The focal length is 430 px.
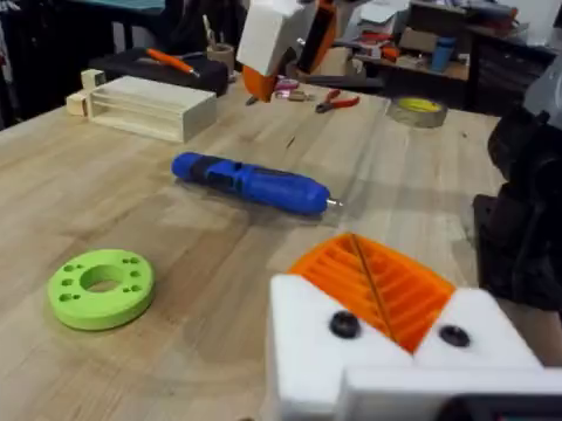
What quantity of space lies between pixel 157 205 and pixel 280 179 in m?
0.15

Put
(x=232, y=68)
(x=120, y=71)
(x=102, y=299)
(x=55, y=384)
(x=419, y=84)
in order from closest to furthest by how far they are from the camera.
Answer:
(x=55, y=384) < (x=102, y=299) < (x=120, y=71) < (x=232, y=68) < (x=419, y=84)

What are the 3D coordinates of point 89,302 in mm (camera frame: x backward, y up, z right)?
(-340, -76, -157)

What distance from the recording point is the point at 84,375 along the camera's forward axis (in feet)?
1.00

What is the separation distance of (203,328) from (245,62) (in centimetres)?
23.1

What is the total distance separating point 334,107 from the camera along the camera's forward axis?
0.86 meters

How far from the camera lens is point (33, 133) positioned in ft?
2.12

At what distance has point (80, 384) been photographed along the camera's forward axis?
0.984 ft

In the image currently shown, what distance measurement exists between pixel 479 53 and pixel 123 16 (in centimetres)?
127.1

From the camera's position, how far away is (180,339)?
34.4 cm

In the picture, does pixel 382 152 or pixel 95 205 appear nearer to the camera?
pixel 95 205

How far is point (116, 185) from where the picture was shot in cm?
53.7

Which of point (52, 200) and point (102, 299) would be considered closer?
point (102, 299)

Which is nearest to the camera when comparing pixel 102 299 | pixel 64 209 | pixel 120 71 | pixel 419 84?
pixel 102 299

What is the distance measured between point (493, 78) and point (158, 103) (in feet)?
3.78

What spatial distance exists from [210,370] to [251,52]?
0.857ft

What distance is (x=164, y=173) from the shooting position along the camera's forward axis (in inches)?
22.65

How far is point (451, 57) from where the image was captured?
2306 millimetres

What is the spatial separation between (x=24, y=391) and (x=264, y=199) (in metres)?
0.31

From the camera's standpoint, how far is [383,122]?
817mm

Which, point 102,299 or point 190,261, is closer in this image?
point 102,299

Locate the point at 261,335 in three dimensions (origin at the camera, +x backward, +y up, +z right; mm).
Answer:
(-357, -105, -16)

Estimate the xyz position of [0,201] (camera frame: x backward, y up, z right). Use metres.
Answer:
(-0.482, 0.010, -0.331)
